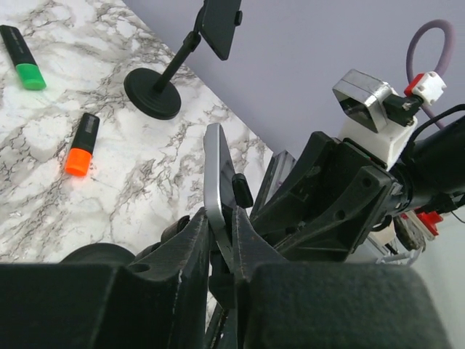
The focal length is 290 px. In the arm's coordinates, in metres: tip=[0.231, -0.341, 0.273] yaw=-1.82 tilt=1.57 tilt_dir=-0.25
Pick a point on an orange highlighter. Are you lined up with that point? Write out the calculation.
Orange highlighter: at (80, 156)
Spot straight below the gripper: (221, 214)
Offset right in the picture ≈ -0.066 m
Offset up in the picture ≈ 0.180 m
Picture right, in the arm's axes = (cos(yaw), sin(yaw)) = (cos(-1.82), sin(-1.82)) = (-0.247, -0.969)
Picture up, in the arm's axes = (-sin(yaw), cos(yaw)) = (0.969, -0.247)
Move = offset right × picture right + offset up × picture up = -0.066 × (-0.247, -0.969) + 0.180 × (0.969, -0.247) = (0.191, 0.019) m
New position = tip + move = (0.231, -0.341) + (0.191, 0.019) = (0.422, -0.322) m
Distance to move = √(0.191² + 0.019²) = 0.192 m
Lined up (within 0.02 m)? 0.192 ≥ 0.02, so no
